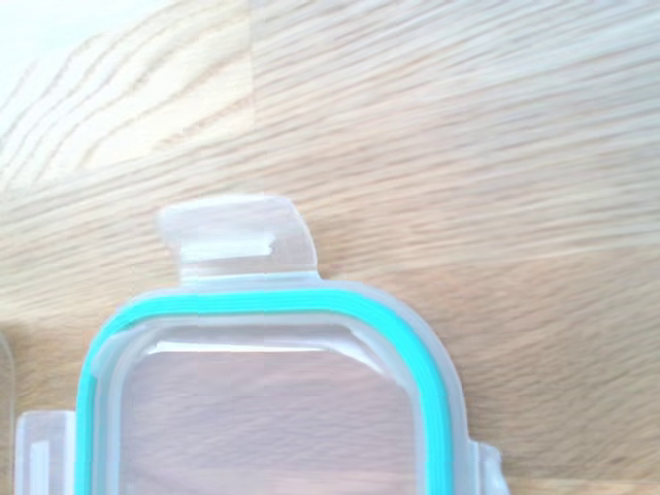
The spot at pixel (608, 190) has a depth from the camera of 0.144 m.
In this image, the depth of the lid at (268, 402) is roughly 0.179 m.
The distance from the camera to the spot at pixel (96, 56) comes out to 0.226 m.
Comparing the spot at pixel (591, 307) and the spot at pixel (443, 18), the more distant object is the spot at pixel (443, 18).
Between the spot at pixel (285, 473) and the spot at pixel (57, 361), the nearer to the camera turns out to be the spot at pixel (285, 473).
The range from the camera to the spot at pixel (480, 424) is 0.152 m.
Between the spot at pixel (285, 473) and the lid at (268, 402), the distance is 0.020 m.
